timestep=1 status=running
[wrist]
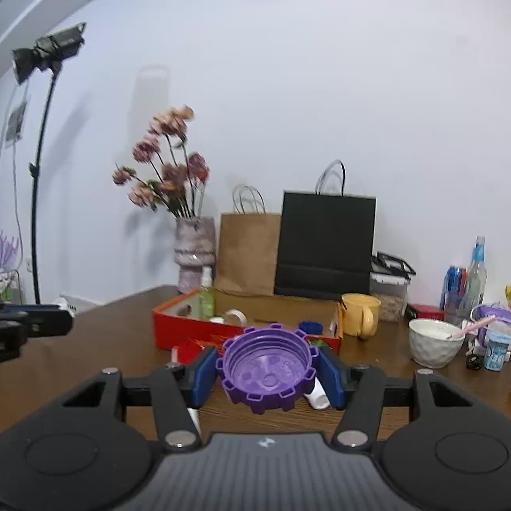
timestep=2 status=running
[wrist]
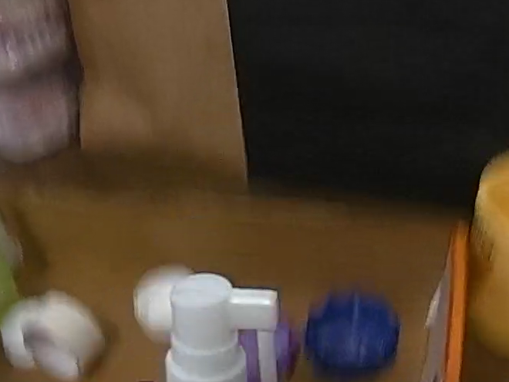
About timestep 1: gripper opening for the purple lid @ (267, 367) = 0.04 m.
